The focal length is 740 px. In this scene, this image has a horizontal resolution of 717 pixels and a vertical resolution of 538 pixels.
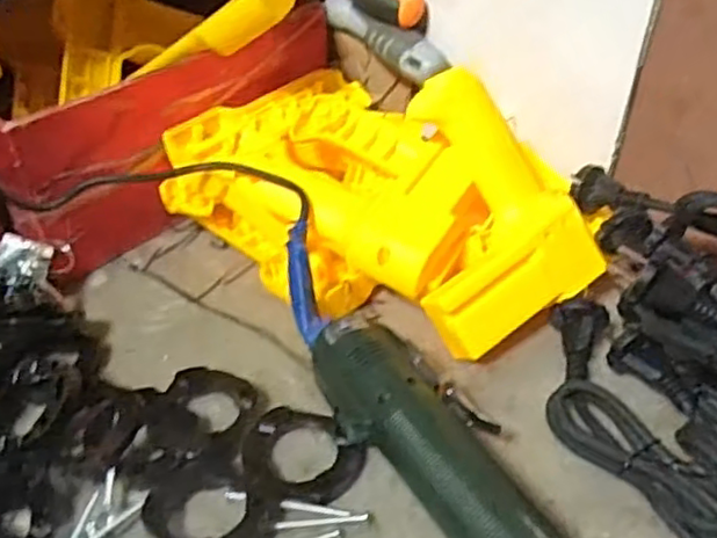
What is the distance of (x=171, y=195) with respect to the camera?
511mm

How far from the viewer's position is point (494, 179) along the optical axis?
0.444m

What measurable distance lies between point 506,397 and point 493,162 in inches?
5.42

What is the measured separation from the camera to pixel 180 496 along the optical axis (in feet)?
1.211

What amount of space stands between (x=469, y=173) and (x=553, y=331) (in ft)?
0.350

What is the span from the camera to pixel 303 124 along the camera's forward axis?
50.7cm

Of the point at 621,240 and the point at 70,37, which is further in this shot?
the point at 70,37

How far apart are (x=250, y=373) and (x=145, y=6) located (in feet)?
1.002

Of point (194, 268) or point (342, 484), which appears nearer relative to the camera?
point (342, 484)

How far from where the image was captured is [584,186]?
490 mm

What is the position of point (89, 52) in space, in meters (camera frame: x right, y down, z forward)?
(-0.186, -0.150, 0.516)

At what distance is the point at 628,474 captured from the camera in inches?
14.13

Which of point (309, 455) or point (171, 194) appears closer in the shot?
point (309, 455)

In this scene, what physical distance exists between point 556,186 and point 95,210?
314 millimetres

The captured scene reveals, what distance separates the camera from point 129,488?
369 mm

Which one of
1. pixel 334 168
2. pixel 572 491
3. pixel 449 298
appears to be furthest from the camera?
pixel 334 168

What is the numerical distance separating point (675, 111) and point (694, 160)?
3.4cm

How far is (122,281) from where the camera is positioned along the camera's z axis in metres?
0.498

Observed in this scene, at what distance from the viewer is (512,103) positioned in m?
0.538

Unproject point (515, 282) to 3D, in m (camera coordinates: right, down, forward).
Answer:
(0.090, 0.008, 0.426)

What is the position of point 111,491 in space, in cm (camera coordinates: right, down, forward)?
(-12.0, 10.8, 36.3)

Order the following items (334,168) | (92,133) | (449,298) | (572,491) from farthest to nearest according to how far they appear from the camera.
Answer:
(334,168) → (92,133) → (449,298) → (572,491)

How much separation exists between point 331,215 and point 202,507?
18.4cm
